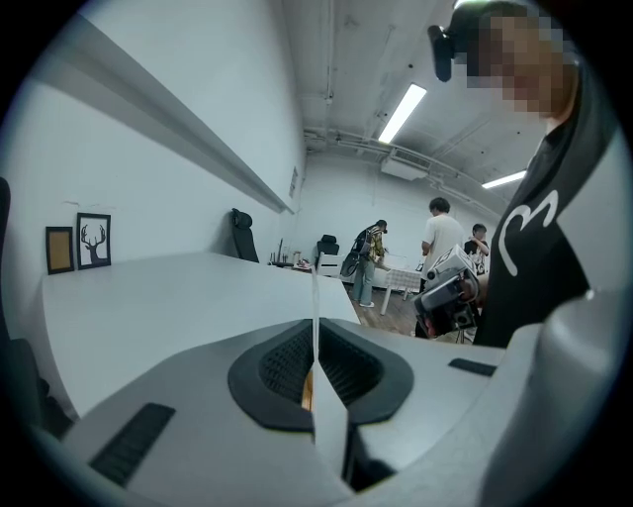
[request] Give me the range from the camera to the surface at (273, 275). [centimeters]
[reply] 78.0 cm
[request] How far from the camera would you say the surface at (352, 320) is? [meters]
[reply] 0.447 m
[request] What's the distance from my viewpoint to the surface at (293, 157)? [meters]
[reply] 2.174 m
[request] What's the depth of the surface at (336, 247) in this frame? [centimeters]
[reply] 319.0 cm
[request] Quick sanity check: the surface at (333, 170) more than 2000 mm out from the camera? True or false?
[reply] True
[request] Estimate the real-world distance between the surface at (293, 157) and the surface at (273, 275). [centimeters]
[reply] 216.2 cm
